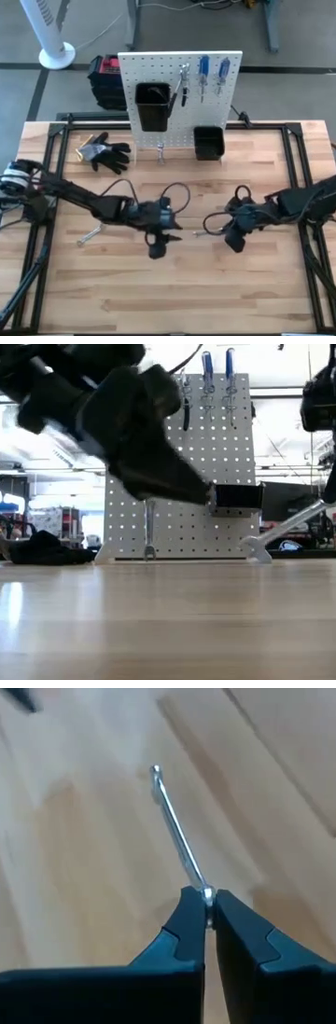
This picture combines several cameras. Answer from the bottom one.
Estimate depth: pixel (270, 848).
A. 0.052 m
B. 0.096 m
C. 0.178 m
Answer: C
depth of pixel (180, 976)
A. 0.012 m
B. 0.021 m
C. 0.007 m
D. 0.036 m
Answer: D
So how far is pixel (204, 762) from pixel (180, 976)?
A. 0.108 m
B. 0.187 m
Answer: B
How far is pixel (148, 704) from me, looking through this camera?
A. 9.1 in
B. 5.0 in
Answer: A
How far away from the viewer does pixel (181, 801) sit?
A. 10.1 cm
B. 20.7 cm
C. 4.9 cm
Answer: B
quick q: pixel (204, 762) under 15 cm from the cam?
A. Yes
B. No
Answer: B
